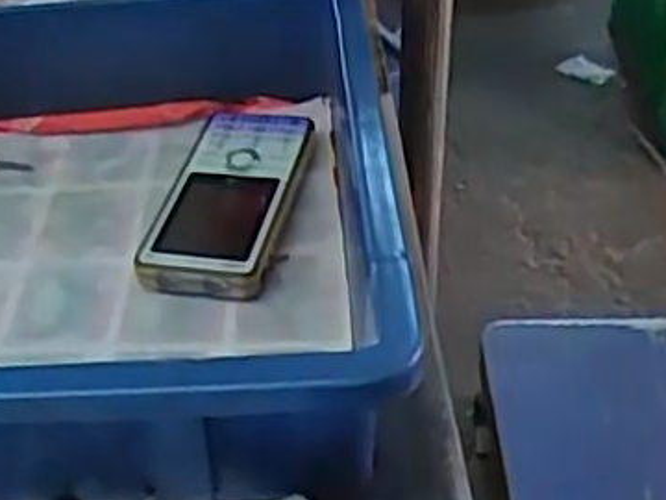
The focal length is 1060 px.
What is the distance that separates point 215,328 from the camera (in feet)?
1.44

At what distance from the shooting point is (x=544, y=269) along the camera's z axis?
5.373 ft

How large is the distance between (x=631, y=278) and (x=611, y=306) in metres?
0.07

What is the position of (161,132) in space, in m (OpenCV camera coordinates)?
(-0.092, -0.063, 0.563)

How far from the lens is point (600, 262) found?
64.53 inches

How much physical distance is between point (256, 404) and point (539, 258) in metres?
1.39

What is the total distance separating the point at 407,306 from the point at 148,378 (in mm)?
84

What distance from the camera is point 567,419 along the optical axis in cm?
116.3

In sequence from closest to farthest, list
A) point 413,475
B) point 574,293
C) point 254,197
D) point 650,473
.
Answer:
point 413,475 < point 254,197 < point 650,473 < point 574,293

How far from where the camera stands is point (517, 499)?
1.06 meters

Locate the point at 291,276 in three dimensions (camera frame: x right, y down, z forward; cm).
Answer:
(-1.8, 1.1, 45.5)

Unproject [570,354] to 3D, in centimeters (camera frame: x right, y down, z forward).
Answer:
(26.4, 11.7, 123.4)

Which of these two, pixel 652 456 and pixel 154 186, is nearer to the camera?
pixel 154 186

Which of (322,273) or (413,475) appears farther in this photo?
(322,273)

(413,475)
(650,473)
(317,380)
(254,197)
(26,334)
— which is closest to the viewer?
(317,380)

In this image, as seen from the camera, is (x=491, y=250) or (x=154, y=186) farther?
(x=491, y=250)

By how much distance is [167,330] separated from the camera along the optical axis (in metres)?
0.44

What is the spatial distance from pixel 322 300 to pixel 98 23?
8.58 inches

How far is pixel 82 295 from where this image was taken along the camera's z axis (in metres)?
0.46

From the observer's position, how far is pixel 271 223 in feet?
1.59

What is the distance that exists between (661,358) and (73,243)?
2.973ft

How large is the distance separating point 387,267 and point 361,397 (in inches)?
2.18

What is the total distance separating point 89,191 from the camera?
523 mm
